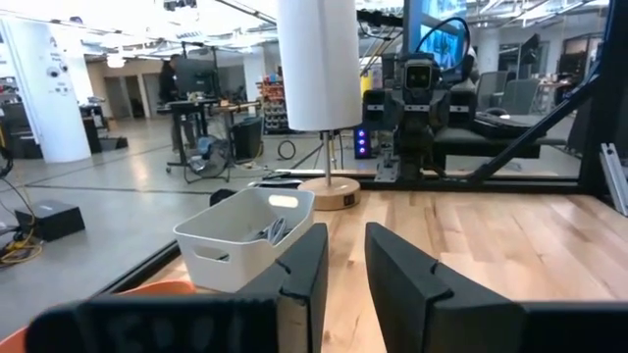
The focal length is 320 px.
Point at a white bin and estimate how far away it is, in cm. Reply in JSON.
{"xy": [226, 260], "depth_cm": 38.9}
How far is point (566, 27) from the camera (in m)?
3.535
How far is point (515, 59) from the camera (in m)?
3.693
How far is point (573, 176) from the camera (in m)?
0.604
